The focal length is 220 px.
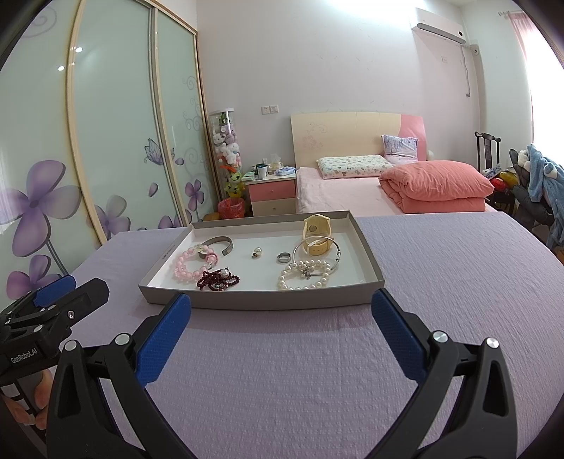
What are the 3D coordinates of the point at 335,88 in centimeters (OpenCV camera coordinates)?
(55.3, -143.0, 183.0)

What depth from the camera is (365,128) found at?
1.930 meters

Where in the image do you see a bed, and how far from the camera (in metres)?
[353,191], 1.469 metres

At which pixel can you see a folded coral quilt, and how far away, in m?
(437, 187), 0.955 m

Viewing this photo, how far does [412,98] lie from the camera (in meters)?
1.764

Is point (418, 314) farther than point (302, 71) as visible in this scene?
No

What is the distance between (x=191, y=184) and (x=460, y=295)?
1914 millimetres

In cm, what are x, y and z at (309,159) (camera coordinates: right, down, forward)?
(28.6, -70.7, 210.8)

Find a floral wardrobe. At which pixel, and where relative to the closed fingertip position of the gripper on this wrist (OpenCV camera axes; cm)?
[116, 124], offset (-93.3, -63.1, 73.0)

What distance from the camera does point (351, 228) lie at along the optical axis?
379mm

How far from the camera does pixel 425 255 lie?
0.296 metres

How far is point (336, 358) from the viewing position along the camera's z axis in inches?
7.10

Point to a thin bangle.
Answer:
[317, 247]

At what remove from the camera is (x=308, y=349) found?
0.196m

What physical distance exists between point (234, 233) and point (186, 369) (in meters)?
0.287

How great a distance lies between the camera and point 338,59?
1.679 meters

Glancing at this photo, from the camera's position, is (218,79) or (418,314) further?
(218,79)

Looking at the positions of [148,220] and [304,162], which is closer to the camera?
[148,220]

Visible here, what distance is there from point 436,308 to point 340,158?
196.1 cm

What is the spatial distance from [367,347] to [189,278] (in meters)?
0.264

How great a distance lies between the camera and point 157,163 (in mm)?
1296
